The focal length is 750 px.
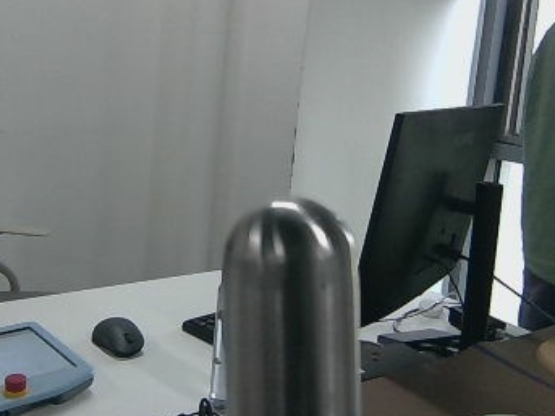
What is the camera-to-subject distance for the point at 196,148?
270.4cm

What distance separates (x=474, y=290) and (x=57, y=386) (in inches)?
25.81

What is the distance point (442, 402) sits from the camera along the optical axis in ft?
3.16

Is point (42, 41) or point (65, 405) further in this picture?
point (42, 41)

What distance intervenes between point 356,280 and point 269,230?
0.055ft

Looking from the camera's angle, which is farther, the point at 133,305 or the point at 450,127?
the point at 133,305

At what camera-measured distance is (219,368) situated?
41.97 inches

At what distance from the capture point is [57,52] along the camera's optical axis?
2571 millimetres

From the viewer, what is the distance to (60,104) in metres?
2.63

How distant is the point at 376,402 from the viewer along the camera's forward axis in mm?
946

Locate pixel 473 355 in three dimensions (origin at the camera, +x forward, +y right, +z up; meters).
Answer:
(1.121, 0.282, -0.212)

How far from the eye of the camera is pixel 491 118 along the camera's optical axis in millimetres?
1314

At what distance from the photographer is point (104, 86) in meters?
2.70

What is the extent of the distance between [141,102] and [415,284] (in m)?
1.81

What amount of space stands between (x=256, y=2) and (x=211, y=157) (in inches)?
23.18

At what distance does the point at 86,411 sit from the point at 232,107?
1.71 meters

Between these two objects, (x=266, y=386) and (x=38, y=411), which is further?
(x=38, y=411)

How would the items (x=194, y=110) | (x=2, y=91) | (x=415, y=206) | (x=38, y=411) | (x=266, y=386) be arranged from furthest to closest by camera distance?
(x=194, y=110) > (x=2, y=91) > (x=415, y=206) > (x=38, y=411) > (x=266, y=386)

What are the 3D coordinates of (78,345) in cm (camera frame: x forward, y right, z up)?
(125.0, -32.9, -22.7)

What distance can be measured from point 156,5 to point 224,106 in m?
0.47

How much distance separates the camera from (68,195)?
2748 millimetres

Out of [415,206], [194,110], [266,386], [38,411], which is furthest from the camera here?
[194,110]

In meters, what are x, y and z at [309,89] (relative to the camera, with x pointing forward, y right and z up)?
(2.435, 0.105, 0.385)
